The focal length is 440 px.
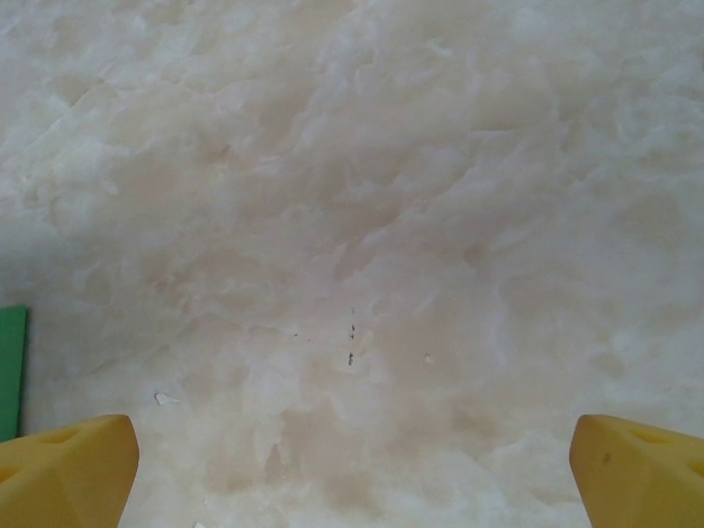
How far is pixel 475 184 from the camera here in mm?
235

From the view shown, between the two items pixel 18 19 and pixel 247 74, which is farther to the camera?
pixel 18 19

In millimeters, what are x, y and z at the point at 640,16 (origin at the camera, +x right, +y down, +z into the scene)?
(152, -131, 233)

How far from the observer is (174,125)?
0.976 feet

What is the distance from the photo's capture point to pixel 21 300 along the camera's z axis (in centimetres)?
29.8

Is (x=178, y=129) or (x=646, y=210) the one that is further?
(x=178, y=129)

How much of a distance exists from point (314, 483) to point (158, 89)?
275 millimetres

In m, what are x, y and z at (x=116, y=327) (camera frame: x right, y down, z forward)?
(-0.147, 0.040, 0.273)

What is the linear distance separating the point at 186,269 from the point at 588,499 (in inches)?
9.42

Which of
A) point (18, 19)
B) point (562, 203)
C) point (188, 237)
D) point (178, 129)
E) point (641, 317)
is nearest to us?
point (641, 317)

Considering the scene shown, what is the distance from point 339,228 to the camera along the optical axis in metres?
0.249

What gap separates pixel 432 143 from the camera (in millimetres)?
247

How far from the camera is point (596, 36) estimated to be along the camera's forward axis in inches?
9.31

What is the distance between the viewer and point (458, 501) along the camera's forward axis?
20.2cm

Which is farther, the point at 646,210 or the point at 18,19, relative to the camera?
the point at 18,19

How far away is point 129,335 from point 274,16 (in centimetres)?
22.8

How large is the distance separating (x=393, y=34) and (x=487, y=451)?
240 mm

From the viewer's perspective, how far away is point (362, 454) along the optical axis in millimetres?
218

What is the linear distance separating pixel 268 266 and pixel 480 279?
0.387 ft

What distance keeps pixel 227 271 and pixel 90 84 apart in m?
0.195

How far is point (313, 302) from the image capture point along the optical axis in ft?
0.797

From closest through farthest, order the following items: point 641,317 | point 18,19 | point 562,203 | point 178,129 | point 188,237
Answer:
point 641,317
point 562,203
point 188,237
point 178,129
point 18,19

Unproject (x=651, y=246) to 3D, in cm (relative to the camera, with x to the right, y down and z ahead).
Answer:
(14.1, -0.8, 20.6)
